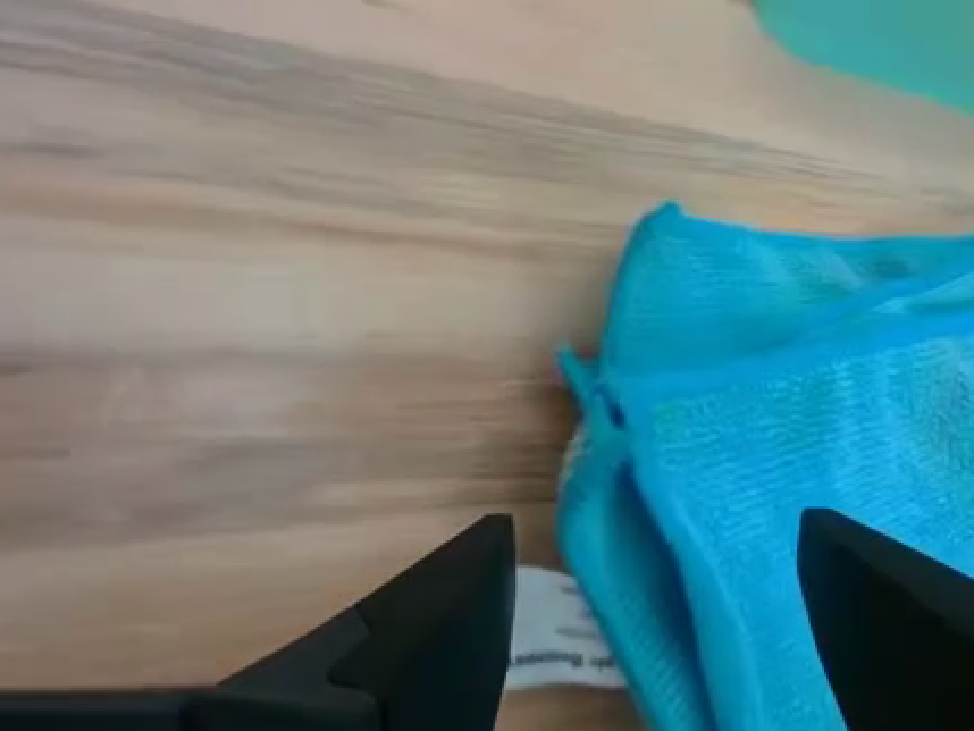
1. For the blue towel located at (879, 377) to come late in a sideways sweep across the picture, which side should the sweep start on, left or right?
left
2. If this photo were printed across a two-page spread, which page would the blue towel located at (879, 377) be on, right or left?
right
